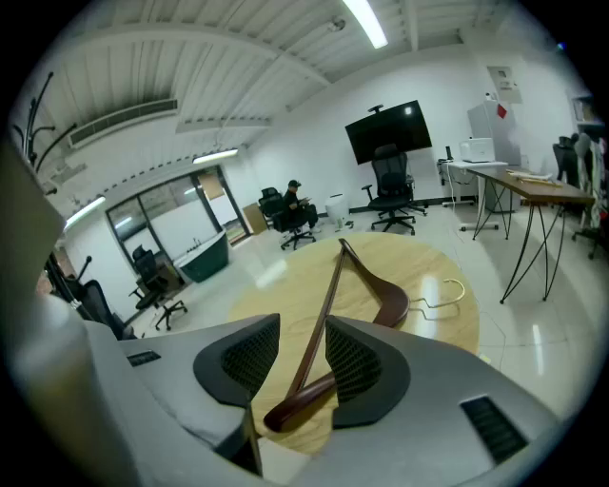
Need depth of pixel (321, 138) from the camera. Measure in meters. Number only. 3.09
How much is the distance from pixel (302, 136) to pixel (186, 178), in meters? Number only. 3.98
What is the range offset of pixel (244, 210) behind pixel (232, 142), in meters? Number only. 1.21
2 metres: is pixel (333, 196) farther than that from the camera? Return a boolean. True
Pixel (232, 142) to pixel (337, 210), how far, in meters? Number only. 4.03
